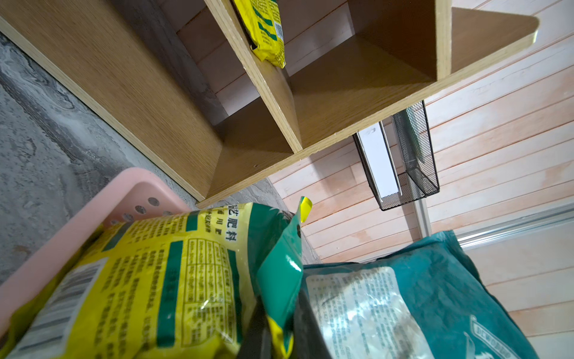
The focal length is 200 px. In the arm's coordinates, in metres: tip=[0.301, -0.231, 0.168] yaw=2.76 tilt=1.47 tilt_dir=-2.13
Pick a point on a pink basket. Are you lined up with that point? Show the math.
Pink basket: at (136, 196)
Going straight down, the gripper lands at: (106, 345)
Offset right in the image ≈ -0.052 m (measured parallel to the ground, though from here the point appears right of the landing spot)
Offset up in the image ≈ 0.066 m
Image right, in the arm's axes = (cos(yaw), sin(yaw)) = (cos(2.76), sin(2.76)) = (-0.928, 0.372)
Image up, in the arm's axes = (-sin(yaw), cos(yaw)) = (-0.372, -0.928)
Move = offset right · image right + offset up · image up = -0.052 · (-0.928, 0.372) + 0.066 · (-0.372, -0.928) = (0.024, -0.081) m
New position = tip + move = (0.301, -0.231) + (0.024, -0.081) = (0.325, -0.312) m
Length of the move = √(0.024² + (-0.081)²) = 0.084 m
Lined up (within 0.02 m)? 0.084 ≥ 0.02, so no
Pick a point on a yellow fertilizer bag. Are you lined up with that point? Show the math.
Yellow fertilizer bag: at (162, 288)
Going straight down, the gripper lands at: (106, 345)
Offset right in the image ≈ -0.037 m (measured parallel to the ground, though from here the point appears right of the landing spot)
Offset up in the image ≈ -0.003 m
Image right, in the arm's axes = (cos(yaw), sin(yaw)) = (cos(2.76), sin(2.76)) = (-0.928, 0.372)
Image up, in the arm's axes = (-sin(yaw), cos(yaw)) = (-0.372, -0.928)
Move = offset right · image right + offset up · image up = -0.037 · (-0.928, 0.372) + (-0.003) · (-0.372, -0.928) = (0.035, -0.011) m
New position = tip + move = (0.301, -0.231) + (0.035, -0.011) = (0.336, -0.242) m
Length of the move = √(0.035² + (-0.011)²) = 0.037 m
Lined up (within 0.02 m)? 0.037 ≥ 0.02, so no
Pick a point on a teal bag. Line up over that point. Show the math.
Teal bag: at (411, 304)
Going straight down, the gripper lands at: (106, 345)
Offset right in the image ≈ 0.109 m
Offset up in the image ≈ 0.024 m
Image right, in the arm's axes = (cos(yaw), sin(yaw)) = (cos(2.76), sin(2.76)) = (-0.928, 0.372)
Image up, in the arm's axes = (-sin(yaw), cos(yaw)) = (-0.372, -0.928)
Move = offset right · image right + offset up · image up = 0.109 · (-0.928, 0.372) + 0.024 · (-0.372, -0.928) = (-0.110, 0.018) m
New position = tip + move = (0.301, -0.231) + (-0.110, 0.018) = (0.191, -0.213) m
Length of the move = √((-0.110)² + 0.018²) = 0.111 m
Already lined up (within 0.02 m)? 0.111 ≥ 0.02, so no
